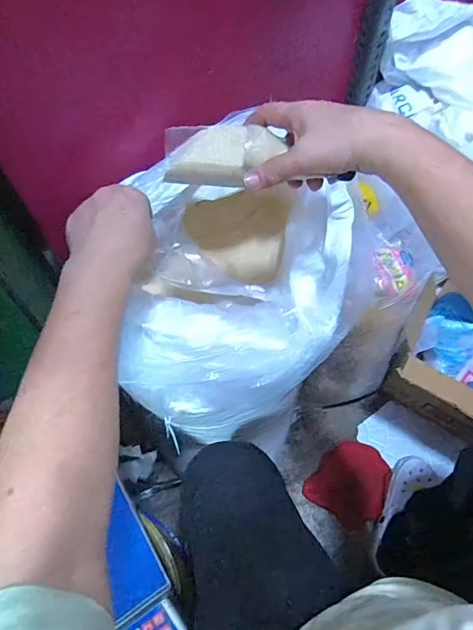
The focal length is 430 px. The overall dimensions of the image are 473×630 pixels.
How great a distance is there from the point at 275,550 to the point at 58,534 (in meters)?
0.393

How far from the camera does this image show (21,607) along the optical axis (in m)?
0.193

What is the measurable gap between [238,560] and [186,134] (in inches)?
19.52

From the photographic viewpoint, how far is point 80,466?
0.797ft

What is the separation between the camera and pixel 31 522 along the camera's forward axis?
0.716 feet

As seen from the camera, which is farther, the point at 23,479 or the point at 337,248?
the point at 337,248

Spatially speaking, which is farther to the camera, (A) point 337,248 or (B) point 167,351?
(A) point 337,248

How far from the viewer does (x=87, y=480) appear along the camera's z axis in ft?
0.799

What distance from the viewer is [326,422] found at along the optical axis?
3.122 ft

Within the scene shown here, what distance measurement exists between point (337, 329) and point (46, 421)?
33.0 centimetres

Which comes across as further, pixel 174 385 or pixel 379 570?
pixel 379 570

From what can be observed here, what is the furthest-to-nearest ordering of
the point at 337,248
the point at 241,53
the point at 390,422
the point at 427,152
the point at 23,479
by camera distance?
the point at 390,422 > the point at 241,53 > the point at 337,248 > the point at 427,152 > the point at 23,479

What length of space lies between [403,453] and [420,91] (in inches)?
28.05

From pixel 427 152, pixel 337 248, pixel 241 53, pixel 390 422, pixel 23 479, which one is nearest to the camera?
pixel 23 479

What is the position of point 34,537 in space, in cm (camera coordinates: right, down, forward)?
(-10.2, 11.3, 21.6)

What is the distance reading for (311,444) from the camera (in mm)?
938

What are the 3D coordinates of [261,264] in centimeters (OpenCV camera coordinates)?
(4.0, -8.0, 67.2)

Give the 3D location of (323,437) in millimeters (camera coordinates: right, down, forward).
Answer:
(194, 272, 949)

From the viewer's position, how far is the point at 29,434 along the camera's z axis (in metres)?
0.244

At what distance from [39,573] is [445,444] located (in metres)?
0.851

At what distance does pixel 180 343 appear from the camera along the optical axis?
46.2 centimetres

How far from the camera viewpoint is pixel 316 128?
34.2 centimetres

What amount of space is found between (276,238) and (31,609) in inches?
21.58
